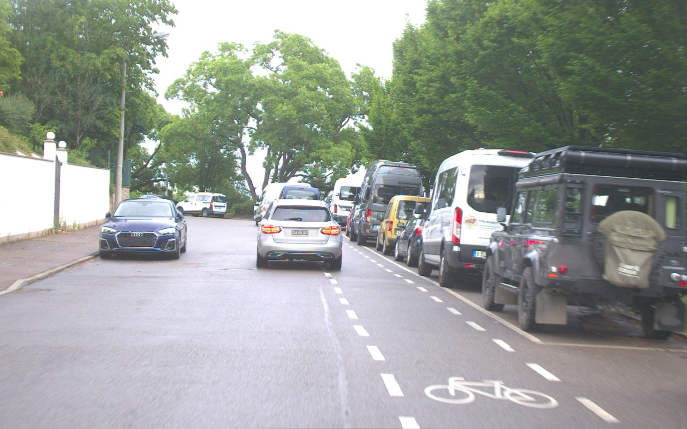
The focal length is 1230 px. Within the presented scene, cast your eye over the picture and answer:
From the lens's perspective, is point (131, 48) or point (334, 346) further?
point (131, 48)

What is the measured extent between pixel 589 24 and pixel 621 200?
10.1ft

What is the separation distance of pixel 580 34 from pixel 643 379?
628 cm

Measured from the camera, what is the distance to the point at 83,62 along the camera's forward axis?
53.1 metres

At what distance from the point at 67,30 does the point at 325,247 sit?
34.7 metres

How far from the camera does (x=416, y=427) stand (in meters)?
8.14

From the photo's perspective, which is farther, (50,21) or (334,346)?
(50,21)

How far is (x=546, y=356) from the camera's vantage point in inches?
494

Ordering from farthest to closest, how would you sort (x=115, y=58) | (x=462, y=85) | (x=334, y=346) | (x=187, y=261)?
(x=115, y=58), (x=187, y=261), (x=462, y=85), (x=334, y=346)

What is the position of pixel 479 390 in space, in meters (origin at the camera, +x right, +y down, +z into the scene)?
(1.12, 1.46, 9.94)

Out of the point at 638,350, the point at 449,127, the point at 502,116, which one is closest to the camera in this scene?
the point at 638,350

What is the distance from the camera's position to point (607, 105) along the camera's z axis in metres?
15.8

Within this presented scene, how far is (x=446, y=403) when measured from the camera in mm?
9200

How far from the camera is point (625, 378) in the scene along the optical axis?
11.3 meters

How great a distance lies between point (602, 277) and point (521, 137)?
12.0 metres

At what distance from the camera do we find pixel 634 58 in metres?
15.4

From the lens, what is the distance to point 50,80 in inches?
1986

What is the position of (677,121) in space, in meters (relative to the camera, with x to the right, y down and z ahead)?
(4.19, -1.10, 15.30)

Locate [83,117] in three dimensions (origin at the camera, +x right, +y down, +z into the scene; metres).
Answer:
(-11.19, -3.99, 53.19)

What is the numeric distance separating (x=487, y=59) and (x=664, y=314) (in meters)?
9.32

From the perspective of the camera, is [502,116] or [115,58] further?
[115,58]

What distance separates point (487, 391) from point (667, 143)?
725 centimetres

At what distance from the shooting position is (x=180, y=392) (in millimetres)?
9479
